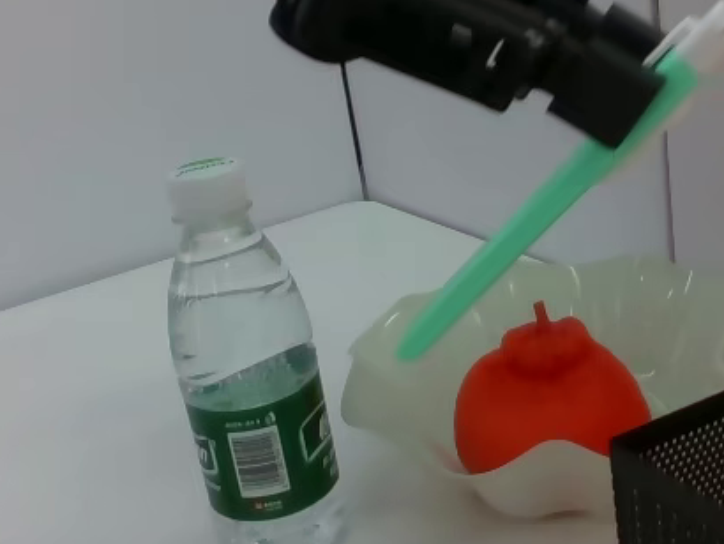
What's the distance from my viewpoint to point x=226, y=106? Reply in plain English.
From the viewpoint of this photo, point x=226, y=106 is 91.4 centimeters away.
What's the distance from my viewpoint to point x=189, y=520? Reply in plain English.
From the viewpoint of this photo, point x=189, y=520 is 52.4 centimeters away.
What's the distance from my viewpoint to point x=295, y=133? Reply in plain English.
From the viewpoint of this photo, point x=295, y=133 is 94.8 centimeters away.
